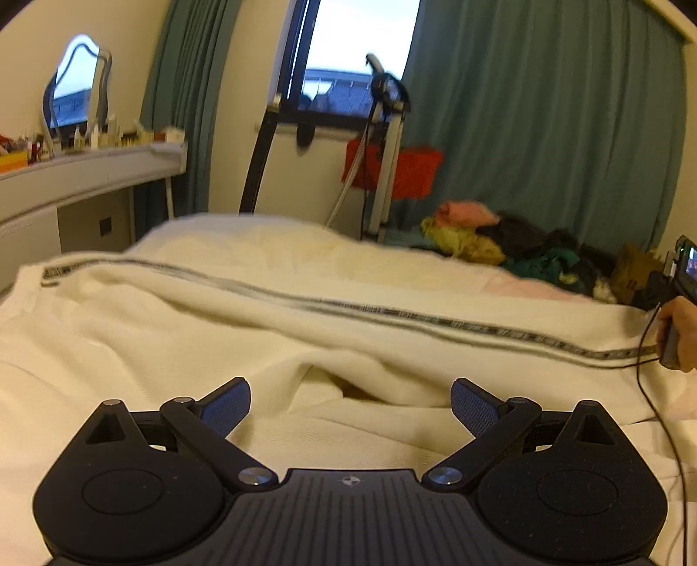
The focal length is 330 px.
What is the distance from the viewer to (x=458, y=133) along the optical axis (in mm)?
1362

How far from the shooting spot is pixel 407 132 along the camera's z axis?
139.7 cm

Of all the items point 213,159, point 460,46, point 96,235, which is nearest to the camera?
point 460,46

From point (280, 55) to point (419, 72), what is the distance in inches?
31.68

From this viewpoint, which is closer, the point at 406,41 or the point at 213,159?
the point at 406,41

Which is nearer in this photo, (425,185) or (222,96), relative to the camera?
(425,185)

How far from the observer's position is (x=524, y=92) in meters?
1.19

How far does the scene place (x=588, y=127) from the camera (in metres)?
1.15

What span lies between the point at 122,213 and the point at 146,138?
0.51 meters

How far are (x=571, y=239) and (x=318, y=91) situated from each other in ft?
5.05

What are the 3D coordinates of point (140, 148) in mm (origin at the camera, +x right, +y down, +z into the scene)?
(-937, -687, 1097)

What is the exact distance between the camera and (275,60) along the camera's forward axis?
1.41 m

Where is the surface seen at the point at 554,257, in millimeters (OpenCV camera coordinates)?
(786, -180, 1086)

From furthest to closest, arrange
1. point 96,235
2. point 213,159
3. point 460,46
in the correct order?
point 213,159
point 96,235
point 460,46

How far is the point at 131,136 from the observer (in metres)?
1.21

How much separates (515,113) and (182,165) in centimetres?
172.4

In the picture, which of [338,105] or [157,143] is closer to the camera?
[157,143]

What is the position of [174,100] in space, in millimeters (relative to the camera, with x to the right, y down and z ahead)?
(-1066, -1224, 1461)

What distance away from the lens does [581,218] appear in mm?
1350

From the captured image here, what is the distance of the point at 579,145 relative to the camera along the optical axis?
1202 millimetres

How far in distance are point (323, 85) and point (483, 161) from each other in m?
0.99

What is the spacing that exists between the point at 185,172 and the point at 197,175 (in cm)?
8.0

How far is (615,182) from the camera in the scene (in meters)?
1.24
